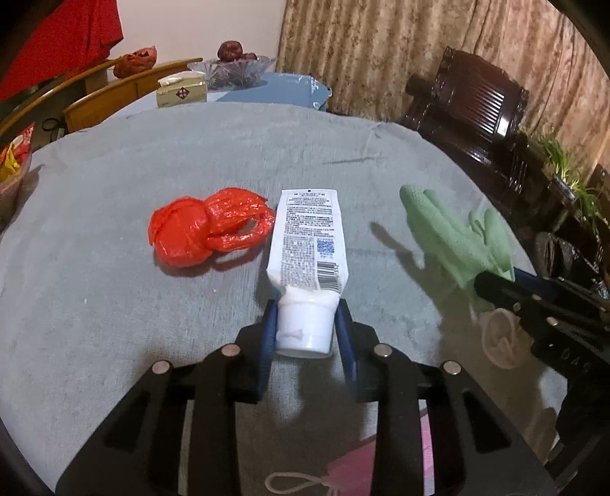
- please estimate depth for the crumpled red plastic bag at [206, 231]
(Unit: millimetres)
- ~134 mm.
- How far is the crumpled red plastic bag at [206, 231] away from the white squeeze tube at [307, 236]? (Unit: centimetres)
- ~6.3 cm.
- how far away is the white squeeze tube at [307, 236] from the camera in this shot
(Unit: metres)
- ~0.146 m.
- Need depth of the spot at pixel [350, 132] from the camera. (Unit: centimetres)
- ~33.7 cm.
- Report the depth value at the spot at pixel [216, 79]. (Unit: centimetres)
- ~47.1 cm.
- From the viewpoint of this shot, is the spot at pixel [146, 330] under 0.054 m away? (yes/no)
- No.
